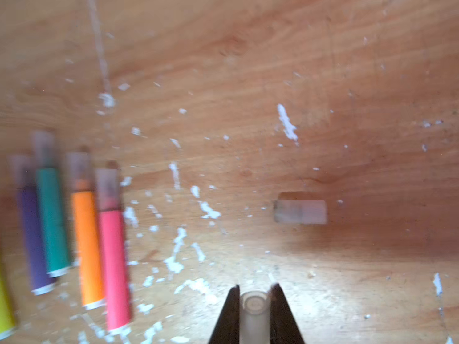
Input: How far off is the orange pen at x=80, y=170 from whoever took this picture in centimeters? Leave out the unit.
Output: 19.8
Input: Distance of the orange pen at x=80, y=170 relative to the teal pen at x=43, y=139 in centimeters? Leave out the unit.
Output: 5.8
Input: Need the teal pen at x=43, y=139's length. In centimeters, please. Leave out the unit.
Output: 13.7
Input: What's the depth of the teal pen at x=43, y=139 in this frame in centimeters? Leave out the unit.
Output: 21.0
